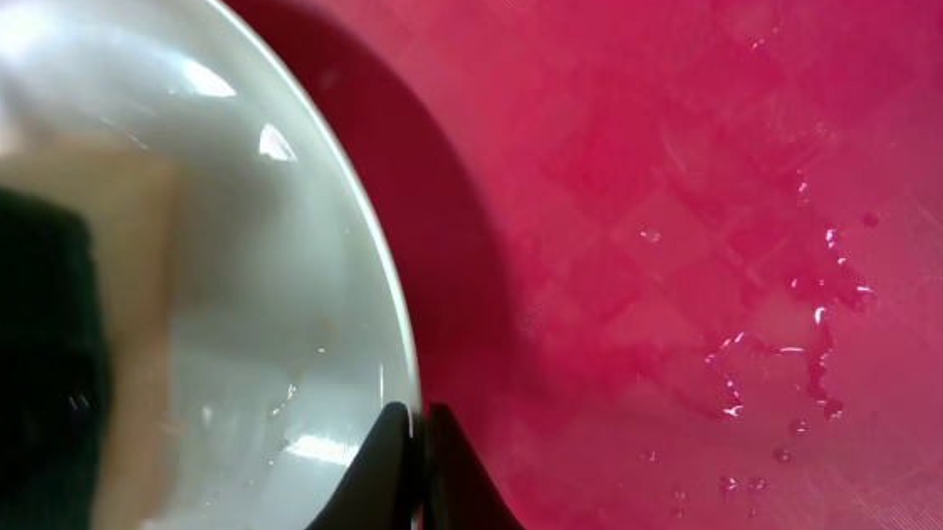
How far the fingers are from the white plate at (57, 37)?
A) 0.045 m B) 0.112 m C) 0.071 m
B

